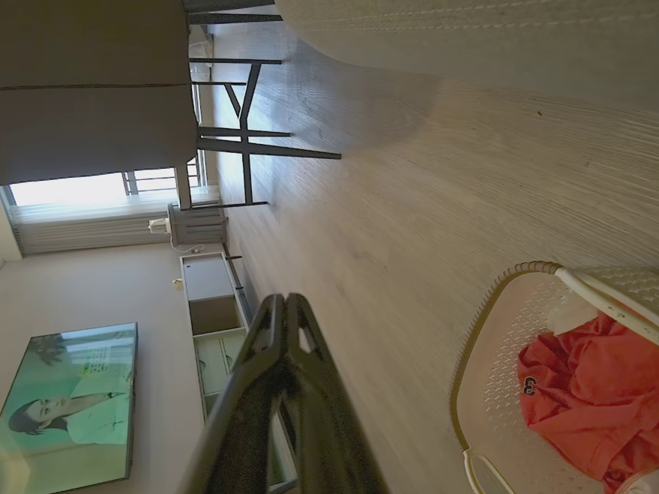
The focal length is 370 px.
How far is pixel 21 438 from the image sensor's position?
177.7 cm

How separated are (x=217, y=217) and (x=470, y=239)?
3488 mm

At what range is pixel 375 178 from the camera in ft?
3.175

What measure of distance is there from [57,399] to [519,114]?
8.593ft

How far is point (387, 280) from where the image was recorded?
972mm

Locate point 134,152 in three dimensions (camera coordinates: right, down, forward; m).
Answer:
(-0.483, -0.235, 0.863)

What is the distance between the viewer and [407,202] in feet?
2.797

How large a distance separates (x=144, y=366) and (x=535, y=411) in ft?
8.155

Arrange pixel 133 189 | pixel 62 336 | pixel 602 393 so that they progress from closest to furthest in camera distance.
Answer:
1. pixel 602 393
2. pixel 62 336
3. pixel 133 189

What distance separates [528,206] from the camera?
573mm

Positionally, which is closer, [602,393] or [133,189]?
[602,393]

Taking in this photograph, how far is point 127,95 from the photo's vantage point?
79.1 cm

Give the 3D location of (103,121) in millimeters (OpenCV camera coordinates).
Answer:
(-516, -290, 785)

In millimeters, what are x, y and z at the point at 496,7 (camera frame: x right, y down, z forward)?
(77, -112, 179)

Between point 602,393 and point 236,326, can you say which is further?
point 236,326

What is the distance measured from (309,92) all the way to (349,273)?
0.663 metres

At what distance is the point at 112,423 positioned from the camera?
1.925 m

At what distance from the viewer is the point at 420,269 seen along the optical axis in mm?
837

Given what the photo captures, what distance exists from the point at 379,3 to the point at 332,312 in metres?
1.180

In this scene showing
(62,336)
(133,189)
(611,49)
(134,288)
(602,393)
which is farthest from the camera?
(133,189)

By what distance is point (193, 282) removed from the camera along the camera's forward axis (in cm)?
265.4

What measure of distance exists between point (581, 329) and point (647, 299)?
109 millimetres
